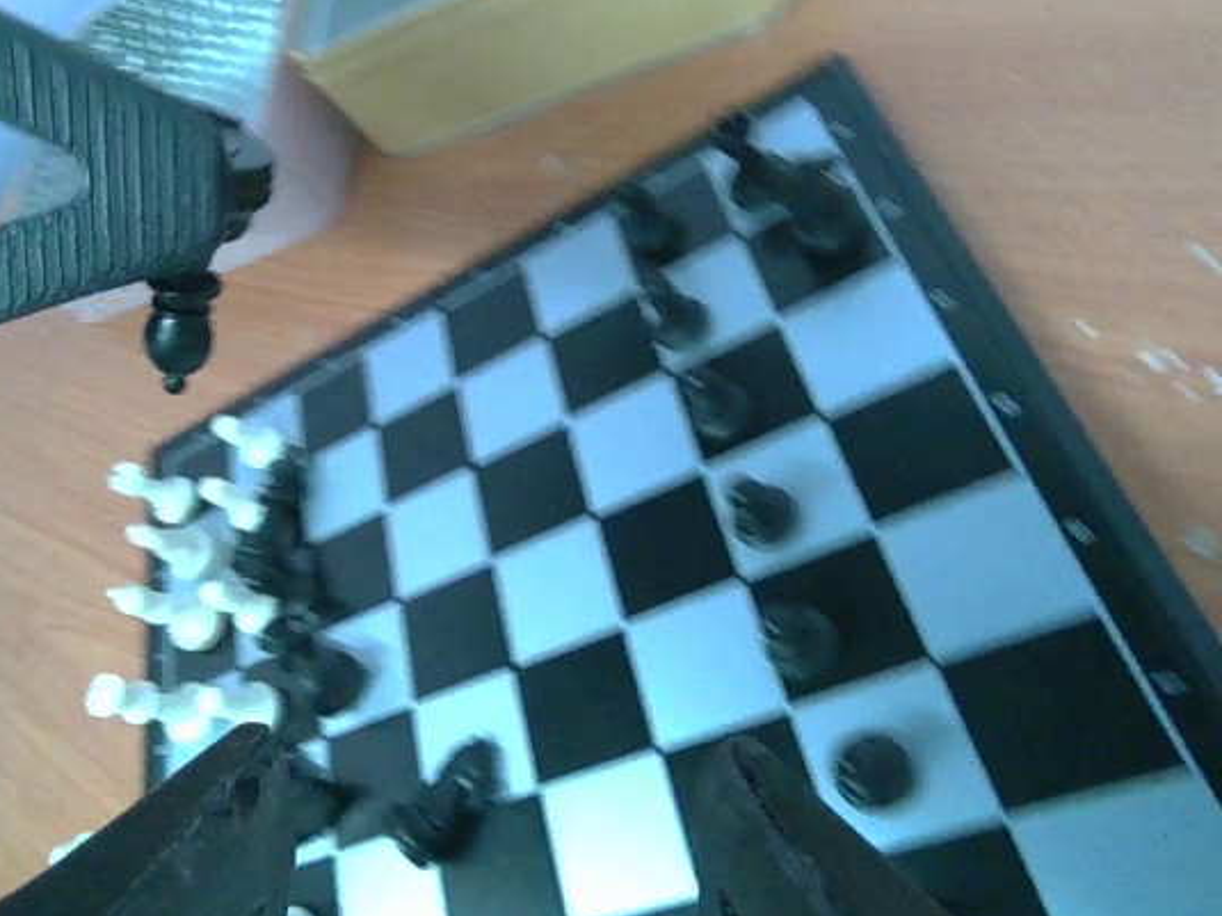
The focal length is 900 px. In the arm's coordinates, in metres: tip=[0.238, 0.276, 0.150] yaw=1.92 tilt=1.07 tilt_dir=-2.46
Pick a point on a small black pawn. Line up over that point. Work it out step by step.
Small black pawn: pixel (873, 775)
Going straight down, the gripper lands at: (799, 851)
Error right in the image: about 0.018 m
Error up in the image: about 0.012 m
Image right, in the arm's axes = (cos(yaw), sin(yaw)) = (cos(1.92), sin(1.92)) = (-0.342, 0.940)
Image up, in the arm's axes = (-sin(yaw), cos(yaw)) = (-0.940, -0.342)
Move = error right * image right + error up * image up = 0.018 * (-0.342, 0.940) + 0.012 * (-0.940, -0.342) = (-0.017, 0.013) m
Goal = tip + move = (0.238, 0.276) + (-0.017, 0.013) = (0.221, 0.289) m
Distance to move = sqrt((-0.017)^2 + 0.013^2) = 0.021 m
Already lined up (within 0.02 m)? 0.021 >= 0.02, so no
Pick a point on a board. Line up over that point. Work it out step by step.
Board: pixel (549, 592)
Going straight down, the gripper lands at: (799, 851)
Error right in the image: about -0.055 m
Error up in the image: about 0.066 m
Image right, in the arm's axes = (cos(yaw), sin(yaw)) = (cos(1.92), sin(1.92)) = (-0.342, 0.940)
Image up, in the arm's axes = (-sin(yaw), cos(yaw)) = (-0.940, -0.342)
Move = error right * image right + error up * image up = -0.055 * (-0.342, 0.940) + 0.066 * (-0.940, -0.342) = (-0.043, -0.074) m
Goal = tip + move = (0.238, 0.276) + (-0.043, -0.074) = (0.195, 0.202) m
Distance to move = sqrt((-0.043)^2 + (-0.074)^2) = 0.086 m
Already lined up (within 0.02 m)? 0.086 >= 0.02, so no
